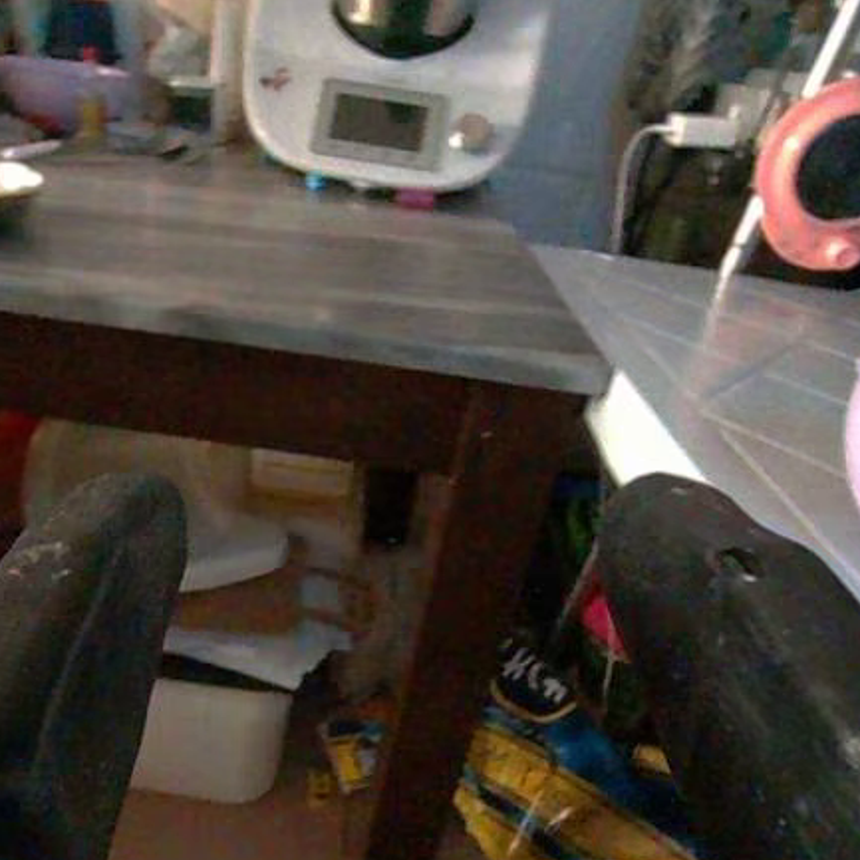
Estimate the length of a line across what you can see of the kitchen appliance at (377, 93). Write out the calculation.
Physical size ~ 27.0 cm
Opposite edges: (245, 93), (533, 93)
Size in the image = 533 - 245 = 288 px
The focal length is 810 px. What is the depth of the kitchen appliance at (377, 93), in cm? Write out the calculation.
Depth = focal length * physical size / size in the image = 810 * 27.0 / 288 = 75.9 cm
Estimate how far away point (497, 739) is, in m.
0.84
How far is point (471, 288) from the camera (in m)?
0.53
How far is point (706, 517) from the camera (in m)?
0.08
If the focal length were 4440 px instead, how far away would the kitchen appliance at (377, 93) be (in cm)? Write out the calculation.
Depth = focal length * physical size / size in the image = 4440 * 27.0 / 288 = 416.2 cm
